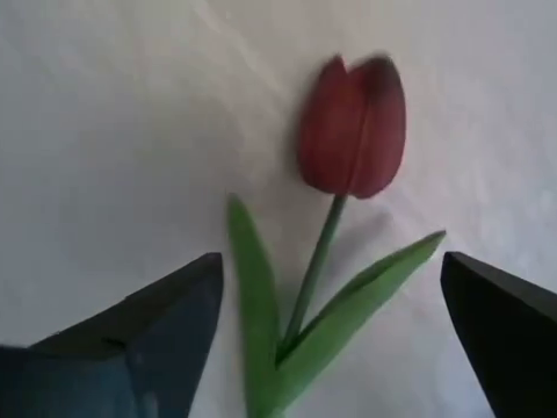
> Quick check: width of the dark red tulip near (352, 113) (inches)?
1.6
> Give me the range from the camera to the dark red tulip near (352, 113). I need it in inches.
5.4
